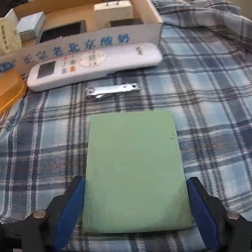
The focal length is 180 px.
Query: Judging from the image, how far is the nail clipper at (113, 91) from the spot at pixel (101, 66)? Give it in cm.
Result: Approx. 3.0 cm.
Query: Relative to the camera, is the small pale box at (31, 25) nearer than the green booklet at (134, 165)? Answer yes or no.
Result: No.
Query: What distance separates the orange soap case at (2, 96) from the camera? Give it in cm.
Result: Approx. 15.2 cm.
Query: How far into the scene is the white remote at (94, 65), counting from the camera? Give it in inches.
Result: Approx. 6.5 in.
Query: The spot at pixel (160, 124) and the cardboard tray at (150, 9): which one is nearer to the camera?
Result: The spot at pixel (160, 124).
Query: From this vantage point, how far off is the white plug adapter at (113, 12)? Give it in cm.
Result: Approx. 17.9 cm.
